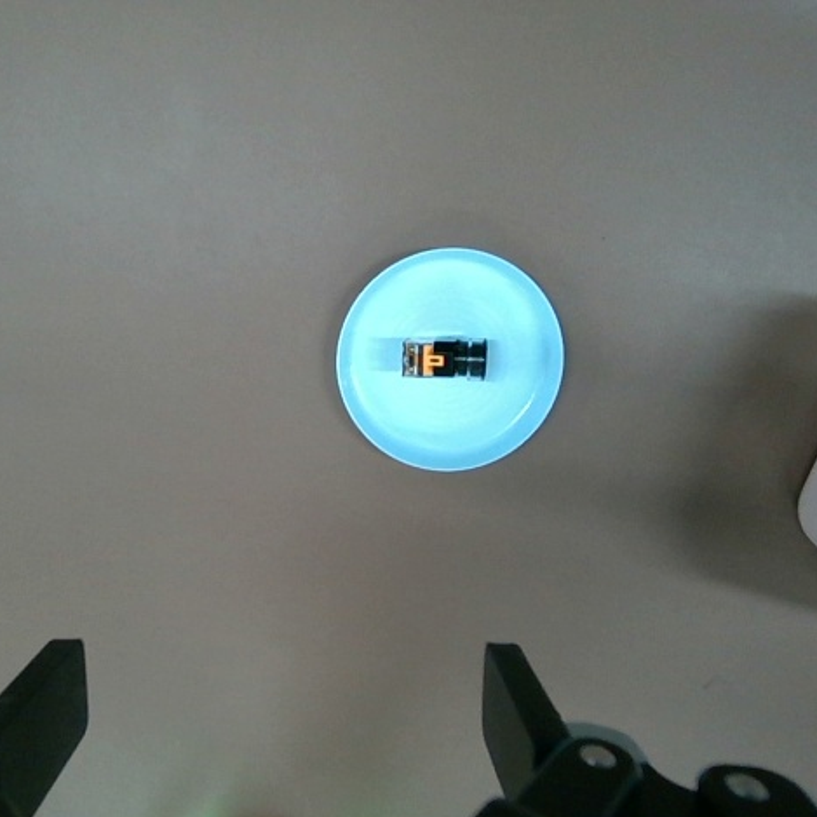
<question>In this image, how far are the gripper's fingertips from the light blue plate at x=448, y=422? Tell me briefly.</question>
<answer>About 43.8 cm straight-line.</answer>
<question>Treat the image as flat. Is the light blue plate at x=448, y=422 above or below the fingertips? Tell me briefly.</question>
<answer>The light blue plate at x=448, y=422 appears above the fingertips in the image.</answer>
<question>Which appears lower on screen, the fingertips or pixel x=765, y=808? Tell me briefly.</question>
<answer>Pixel x=765, y=808 is lower in the image.</answer>
